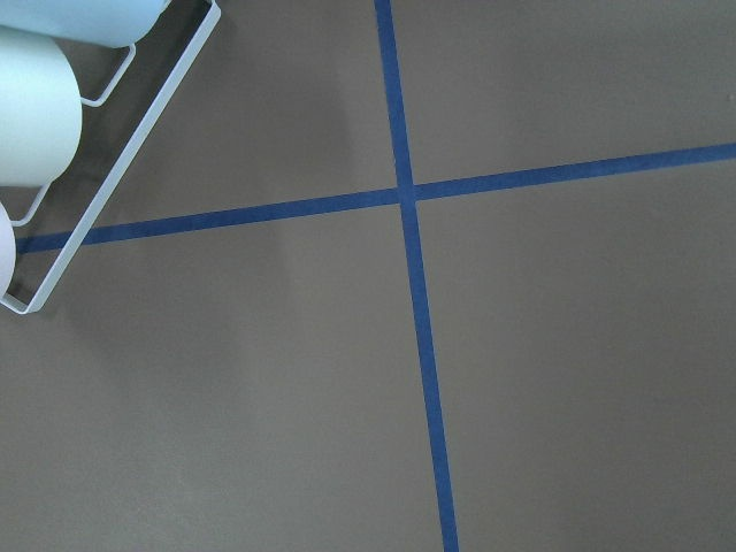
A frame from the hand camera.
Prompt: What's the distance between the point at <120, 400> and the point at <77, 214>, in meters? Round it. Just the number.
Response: 0.12

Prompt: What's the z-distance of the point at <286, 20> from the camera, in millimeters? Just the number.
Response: 327

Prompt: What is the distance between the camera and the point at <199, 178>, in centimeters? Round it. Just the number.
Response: 33

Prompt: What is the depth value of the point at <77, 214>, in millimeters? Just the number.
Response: 335

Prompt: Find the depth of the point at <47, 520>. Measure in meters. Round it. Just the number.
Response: 0.35

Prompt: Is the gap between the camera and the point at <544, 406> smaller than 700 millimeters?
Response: Yes

